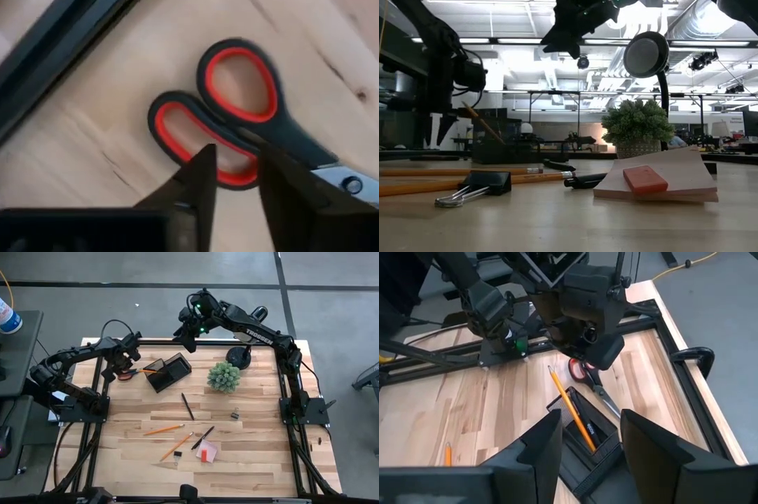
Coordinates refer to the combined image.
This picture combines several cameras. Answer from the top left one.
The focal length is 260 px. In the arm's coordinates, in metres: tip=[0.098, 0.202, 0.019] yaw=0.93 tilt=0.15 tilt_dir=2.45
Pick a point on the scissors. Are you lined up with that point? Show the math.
Scissors: pixel (264, 126)
Spot straight below the gripper: (236, 138)
Error right in the picture ≈ 0.014 m
Error up in the picture ≈ 0.007 m
Picture right, in the arm's axes = (cos(yaw), sin(yaw)) = (cos(0.93), sin(0.93)) = (0.598, 0.802)
Picture up, in the arm's axes = (-sin(yaw), cos(yaw)) = (-0.802, 0.598)
Move = error right * picture right + error up * picture up = 0.014 * (0.598, 0.802) + 0.007 * (-0.802, 0.598) = (0.003, 0.015) m
New position = tip + move = (0.098, 0.202) + (0.003, 0.015) = (0.101, 0.217) m
Length of the move = sqrt(0.003^2 + 0.015^2) = 0.015 m
Lined up (within 0.02 m)? 0.015 < 0.02, so yes
